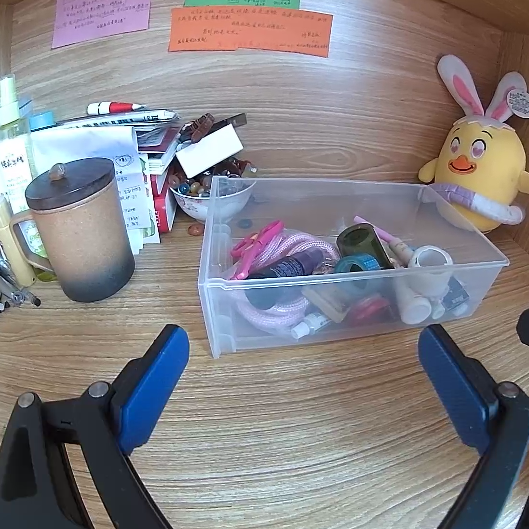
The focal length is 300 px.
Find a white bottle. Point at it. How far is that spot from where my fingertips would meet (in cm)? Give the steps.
Where the fingertips would meet: at (303, 323), depth ≈ 13.1 cm
White bottle: at (313, 322), depth ≈ 20.8 cm
Forward = object depth − fingertip depth = 20.8 − 13.1 = 7.7 cm
Right of the fingertips ≈ 0.7 cm
Down from the fingertips ≈ 2.0 cm
Total distance = √(forward² + right² + down²) = √(7.7² + 0.7² + 2.0²) = 8.0 cm
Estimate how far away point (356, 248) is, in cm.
27.0
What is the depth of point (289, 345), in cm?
22.6
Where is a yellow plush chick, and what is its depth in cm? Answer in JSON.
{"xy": [479, 174], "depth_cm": 34.7}
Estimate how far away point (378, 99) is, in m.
0.394
